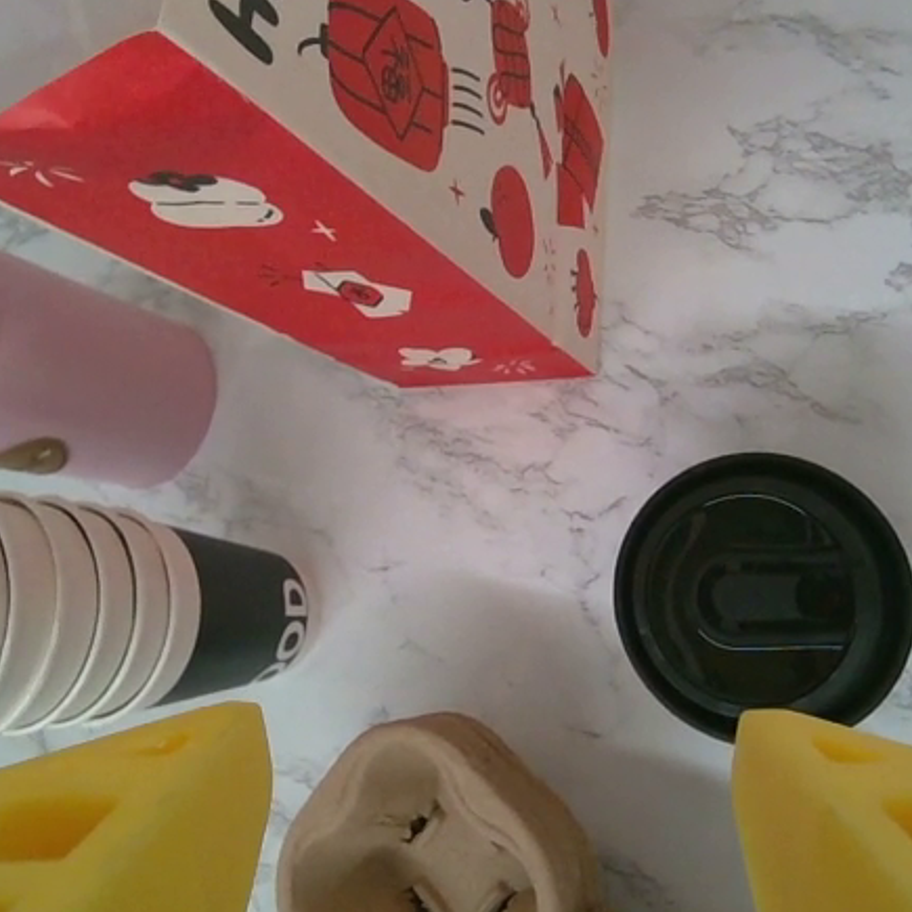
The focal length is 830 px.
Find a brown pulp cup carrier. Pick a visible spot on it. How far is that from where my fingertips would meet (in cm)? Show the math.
Where the fingertips would meet: at (501, 746), depth ≈ 9.3 cm
Brown pulp cup carrier: at (428, 829), depth ≈ 33.1 cm
Forward = object depth - fingertip depth = 33.1 - 9.3 = 23.8 cm
Right of the fingertips ≈ -2.8 cm
Down from the fingertips ≈ 12.5 cm
Straight-line distance = sqrt(forward^2 + right^2 + down^2) = sqrt(23.8^2 + (-2.8)^2 + 12.5^2) = 27.0 cm
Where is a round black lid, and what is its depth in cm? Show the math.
Pixel: (764, 590)
Opposite edges: (618, 615), (908, 571)
Size in pixels = sqrt((908 - 618)^2 + (615 - 571)^2) = 293 px
Physical size ≈ 8.6 cm
Depth = focal length * physical size / size in pixels = 830 * 8.6 / 293 = 24.4 cm
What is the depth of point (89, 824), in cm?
7.1
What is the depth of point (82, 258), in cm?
57.1
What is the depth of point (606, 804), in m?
0.341
